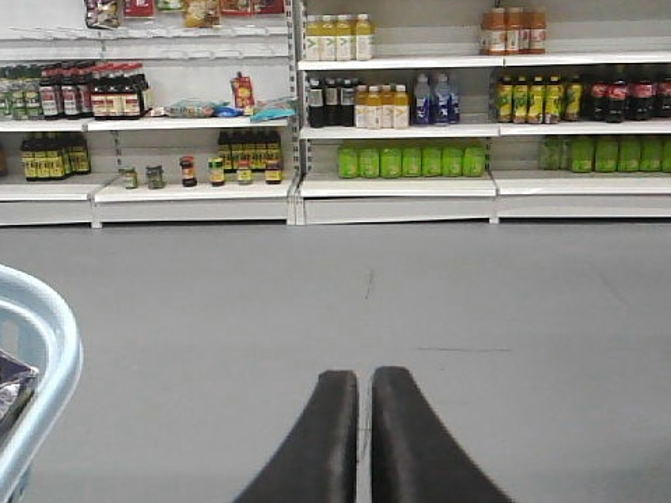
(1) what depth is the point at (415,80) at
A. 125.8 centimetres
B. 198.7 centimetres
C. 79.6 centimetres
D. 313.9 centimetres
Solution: D
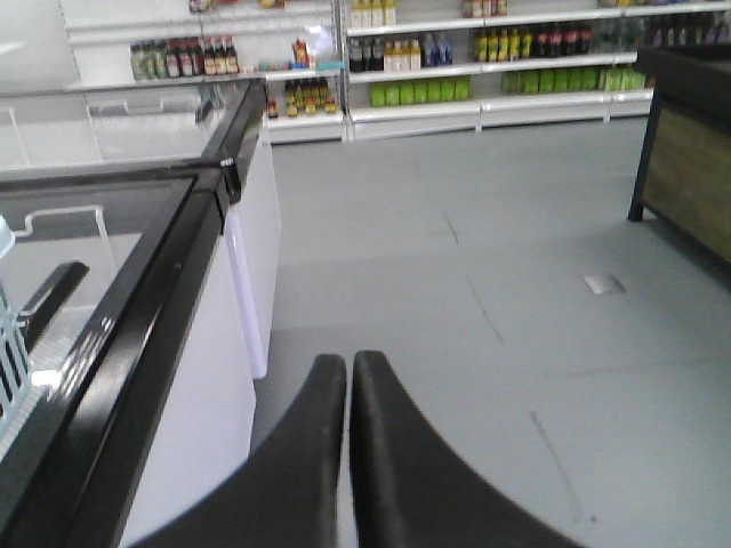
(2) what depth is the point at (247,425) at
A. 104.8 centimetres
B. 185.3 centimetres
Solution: A
